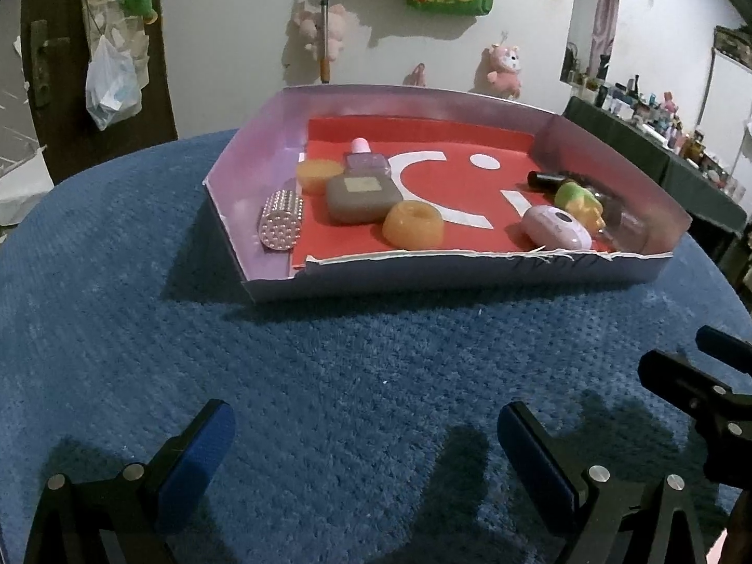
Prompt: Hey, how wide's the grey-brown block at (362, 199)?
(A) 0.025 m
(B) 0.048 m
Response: B

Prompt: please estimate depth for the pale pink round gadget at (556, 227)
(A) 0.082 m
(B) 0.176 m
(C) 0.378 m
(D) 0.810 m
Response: B

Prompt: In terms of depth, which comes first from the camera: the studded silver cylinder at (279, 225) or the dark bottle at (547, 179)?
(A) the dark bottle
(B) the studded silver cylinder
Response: B

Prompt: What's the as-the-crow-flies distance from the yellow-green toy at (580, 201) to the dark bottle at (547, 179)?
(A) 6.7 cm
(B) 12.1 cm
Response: A

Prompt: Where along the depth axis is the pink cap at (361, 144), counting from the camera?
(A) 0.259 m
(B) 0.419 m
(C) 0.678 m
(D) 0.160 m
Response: A

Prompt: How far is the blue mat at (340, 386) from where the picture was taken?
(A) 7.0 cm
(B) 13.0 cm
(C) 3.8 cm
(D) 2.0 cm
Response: B

